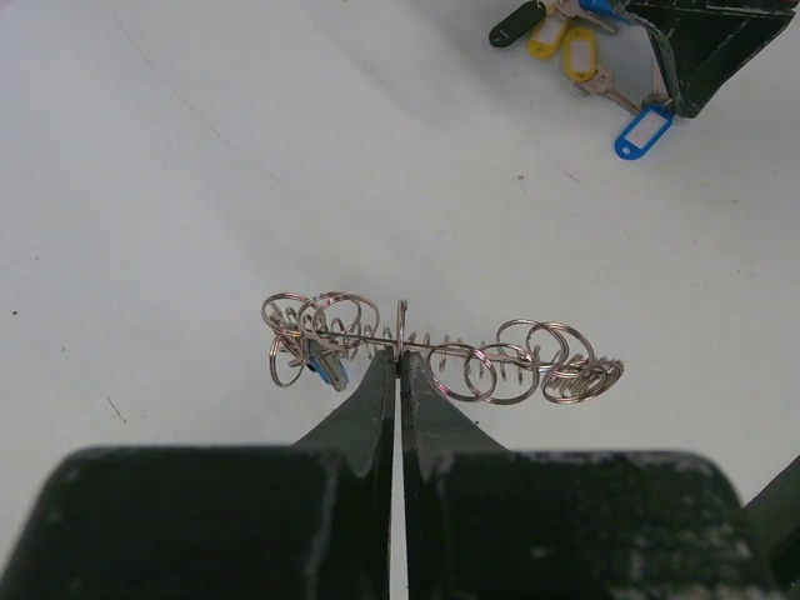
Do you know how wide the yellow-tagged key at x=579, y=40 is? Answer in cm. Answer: 2.3 cm
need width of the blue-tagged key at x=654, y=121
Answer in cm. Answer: 2.2 cm
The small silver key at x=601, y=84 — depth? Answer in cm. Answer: 35.8 cm
